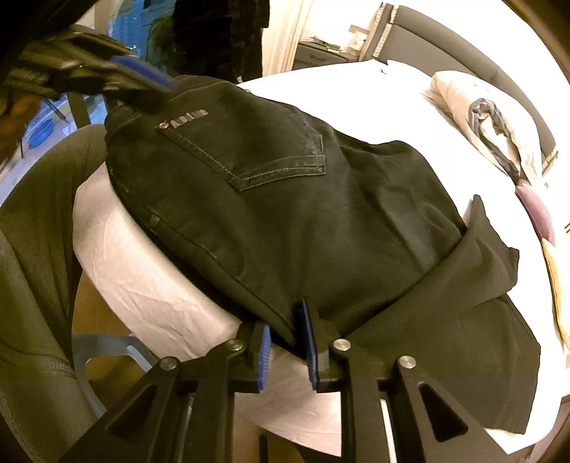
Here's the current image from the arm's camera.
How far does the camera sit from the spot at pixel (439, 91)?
0.718 meters.
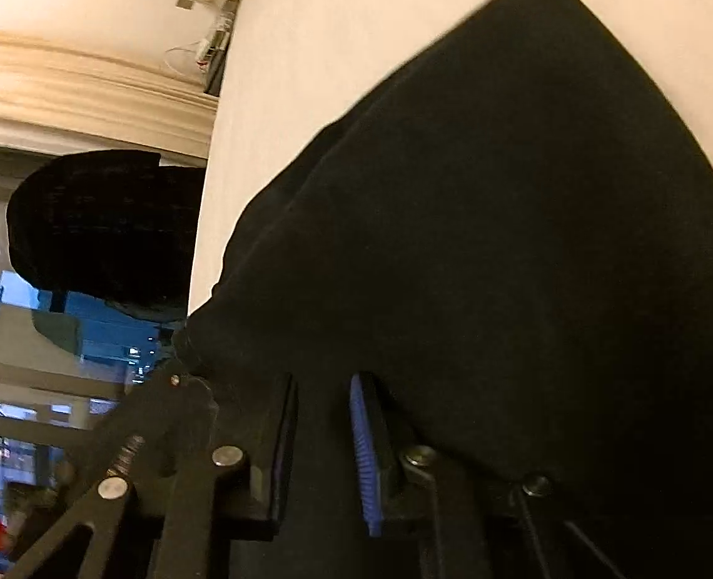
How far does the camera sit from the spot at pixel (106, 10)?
1.299 meters.
